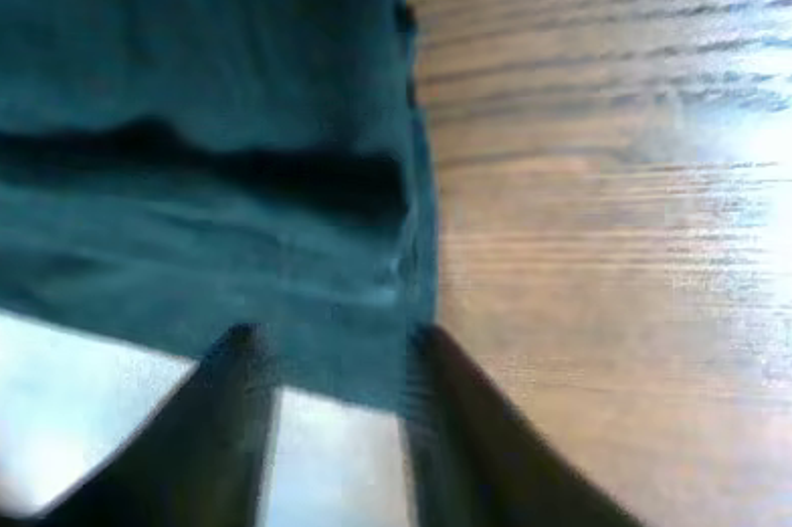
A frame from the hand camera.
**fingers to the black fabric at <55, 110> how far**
Approximately 9.3 centimetres

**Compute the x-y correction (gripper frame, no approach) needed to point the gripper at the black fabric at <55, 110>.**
6.0 centimetres to the left, then 3.0 centimetres up

